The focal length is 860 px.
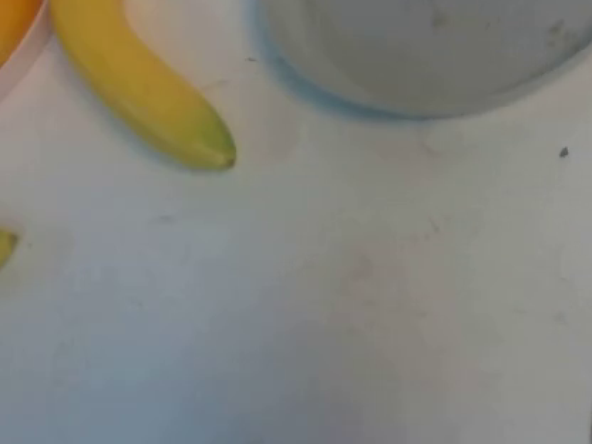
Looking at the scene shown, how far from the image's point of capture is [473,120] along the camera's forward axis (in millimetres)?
373

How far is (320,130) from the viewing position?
1.315 ft

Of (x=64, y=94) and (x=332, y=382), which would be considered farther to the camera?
(x=64, y=94)

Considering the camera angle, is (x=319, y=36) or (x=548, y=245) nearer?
(x=548, y=245)

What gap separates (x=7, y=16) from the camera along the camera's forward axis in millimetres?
464

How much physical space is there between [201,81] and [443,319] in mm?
184

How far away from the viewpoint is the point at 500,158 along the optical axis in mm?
360

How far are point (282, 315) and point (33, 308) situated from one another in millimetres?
131

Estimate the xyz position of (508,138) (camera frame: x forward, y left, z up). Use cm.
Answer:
(36.3, -9.0, 3.5)

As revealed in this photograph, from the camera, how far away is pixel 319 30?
42.3 cm

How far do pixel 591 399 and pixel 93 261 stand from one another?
0.240 meters

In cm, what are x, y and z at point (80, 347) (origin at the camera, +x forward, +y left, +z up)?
(40.1, 9.8, -5.8)

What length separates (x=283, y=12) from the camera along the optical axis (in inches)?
17.17

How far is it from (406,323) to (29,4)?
277 mm

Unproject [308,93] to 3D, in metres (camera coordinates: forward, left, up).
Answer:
(0.413, -0.006, 0.062)

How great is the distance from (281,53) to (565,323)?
193mm

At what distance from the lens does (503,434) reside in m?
0.314

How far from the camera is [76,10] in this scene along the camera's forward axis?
1.503ft

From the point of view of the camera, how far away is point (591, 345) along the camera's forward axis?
1.033 feet

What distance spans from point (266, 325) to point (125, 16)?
0.685 ft

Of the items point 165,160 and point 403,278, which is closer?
point 403,278
